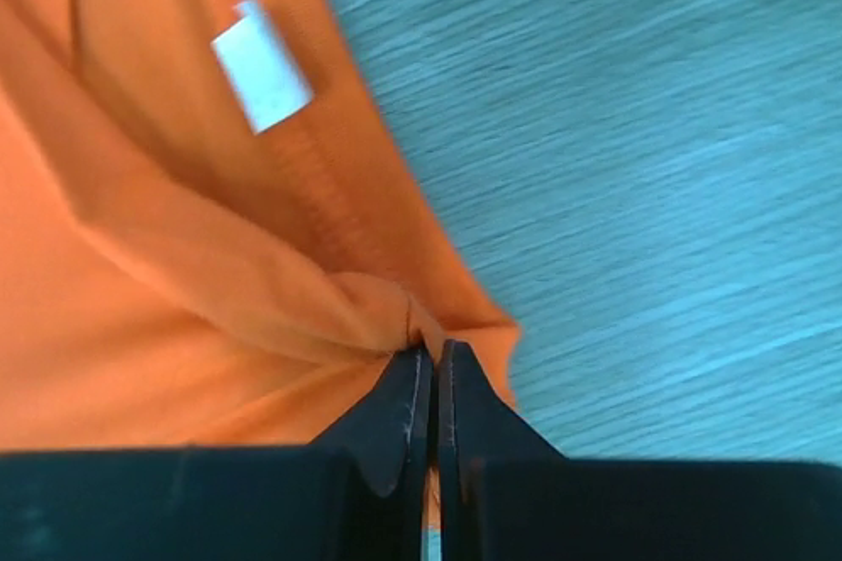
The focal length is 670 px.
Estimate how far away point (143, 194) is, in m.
0.17
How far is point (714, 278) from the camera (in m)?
0.17
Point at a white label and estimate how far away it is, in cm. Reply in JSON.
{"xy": [263, 63], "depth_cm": 16.6}
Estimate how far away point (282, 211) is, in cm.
17.4
